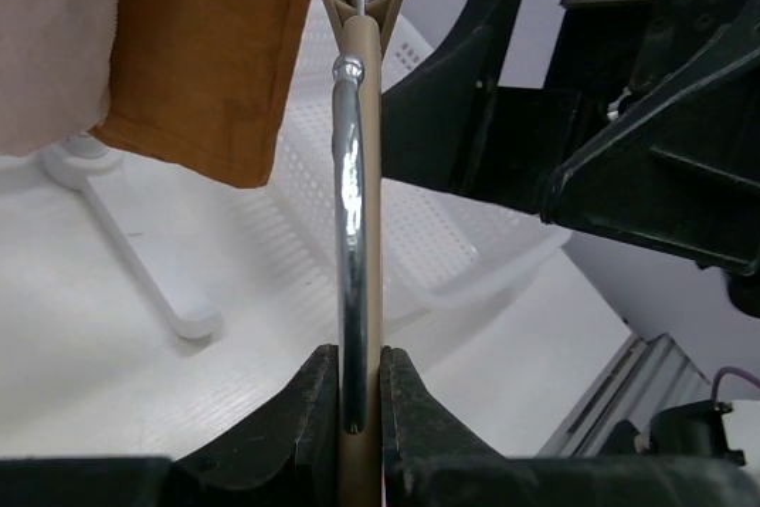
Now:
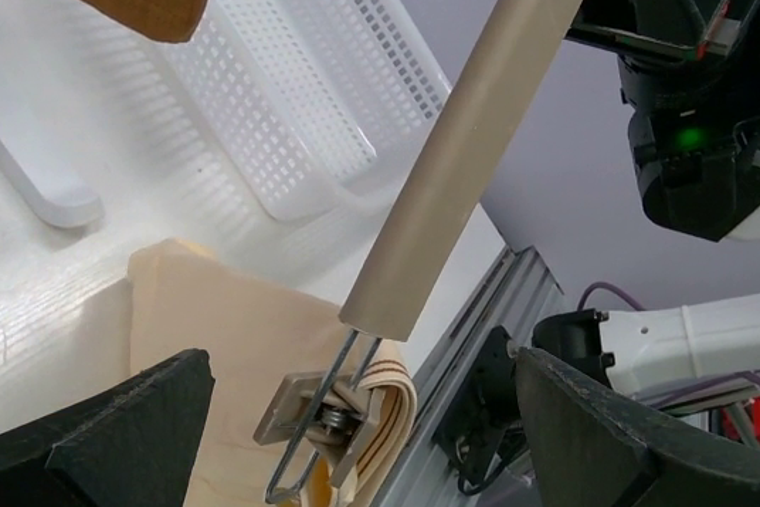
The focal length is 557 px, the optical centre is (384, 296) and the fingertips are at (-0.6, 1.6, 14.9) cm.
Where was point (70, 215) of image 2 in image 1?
[196, 327]
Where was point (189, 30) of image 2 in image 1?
[263, 177]
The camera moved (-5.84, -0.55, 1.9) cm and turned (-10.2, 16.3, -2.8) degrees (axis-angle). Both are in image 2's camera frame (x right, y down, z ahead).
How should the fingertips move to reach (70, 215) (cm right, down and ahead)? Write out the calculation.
In image 1: (196, 327)
Lens distortion: small
Without the rotation = (196, 327) rotated by (10.2, -16.3, 2.8) degrees = (-7, 209)
Shift in x = -7 − 70 = -77 px
Pixels from centre = -7 − 384 = -391 px
Depth = (focal length × move right − pixels from centre × move ahead) ÷ shift = (557 × (-5.84) − (-391) × 1.9) ÷ (-77) = (-3252.88 − (-742.9)) ÷ (-77) = -2509.98 ÷ (-77) = 32.6 cm
Right of the camera ≈ -18.6 cm
Down from the camera ≈ -4.8 cm
From the fingertips = (right, down, depth) − fingertips = (-18.6, -4.8, 32.6) − (-0.6, 1.6, 14.9) = (-18.0, -6.4, 17.7) cm
Between the fingers? no
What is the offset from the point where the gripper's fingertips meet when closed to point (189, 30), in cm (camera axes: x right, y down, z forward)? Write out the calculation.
In image 1: (263, 177)
Lens distortion: small
Without the rotation = (263, 177) rotated by (10.2, -16.3, 2.8) degrees = (77, 35)
Shift in x = 77 − 189 = -112 px
Pixels from centre = 77 − 384 = -307 px
Depth = (focal length × move right − pixels from centre × move ahead) ÷ shift = (557 × (-5.84) − (-307) × 1.9) ÷ (-112) = (-3252.88 − (-583.3)) ÷ (-112) = -2669.58 ÷ (-112) = 23.8 cm
Right of the camera ≈ -8.4 cm
Down from the camera ≈ -11.5 cm
From the fingertips = (right, down, depth) − fingertips = (-8.4, -11.5, 23.8) − (-0.6, 1.6, 14.9) = (-7.8, -13.1, 8.9) cm
Between the fingers? no
